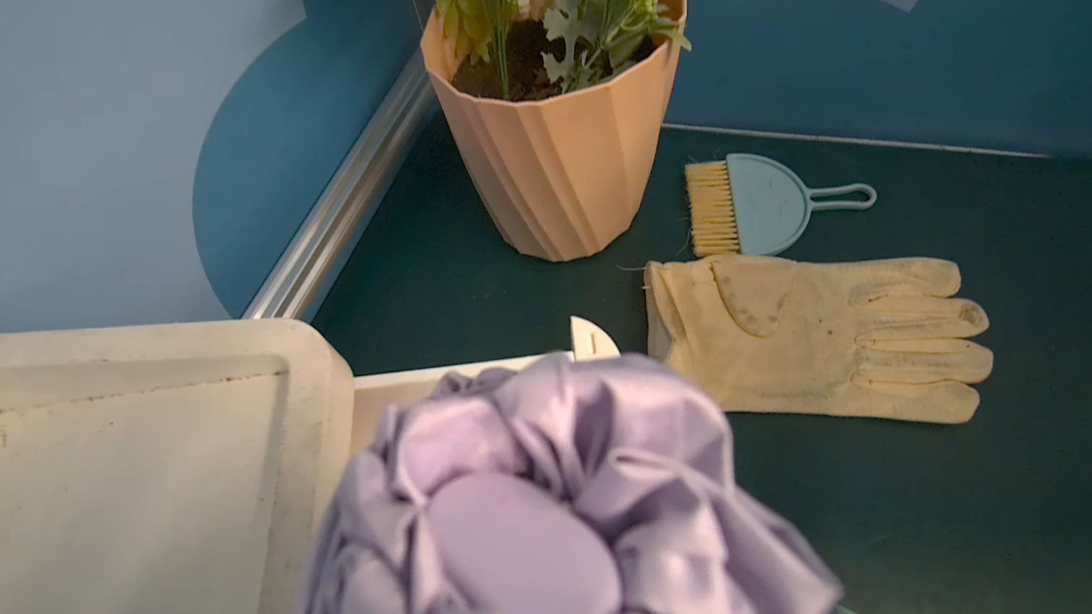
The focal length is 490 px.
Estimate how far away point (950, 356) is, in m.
0.366
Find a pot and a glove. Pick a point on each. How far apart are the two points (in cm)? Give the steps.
Pot: at (555, 162), depth ≈ 35.9 cm
Glove: at (811, 343), depth ≈ 39.3 cm
Difference across the image ≈ 24.5 cm
Depth difference = 39.3 − 35.9 = 3.4 cm
Distance = √(difference across the image² + depth difference²) = √(24.5² + 3.4²) = 24.7 cm
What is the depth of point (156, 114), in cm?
34.2
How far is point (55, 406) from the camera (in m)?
0.207
